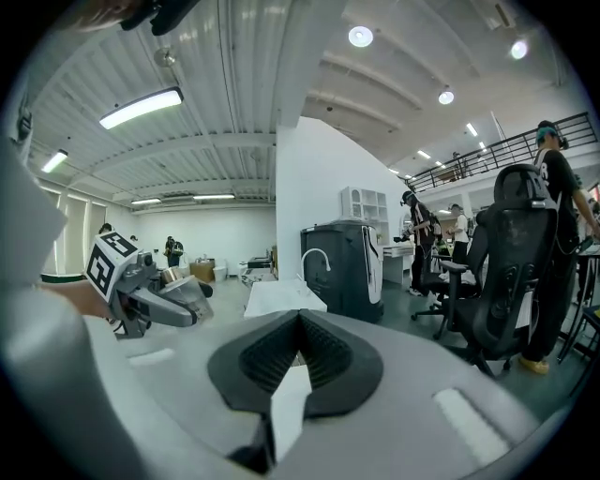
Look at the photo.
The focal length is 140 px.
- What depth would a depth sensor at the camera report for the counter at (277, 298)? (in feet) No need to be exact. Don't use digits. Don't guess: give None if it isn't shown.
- Three feet
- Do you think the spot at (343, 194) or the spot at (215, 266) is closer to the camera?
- The spot at (343, 194)
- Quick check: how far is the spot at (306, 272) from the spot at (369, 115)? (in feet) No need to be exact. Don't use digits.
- Twenty-one feet
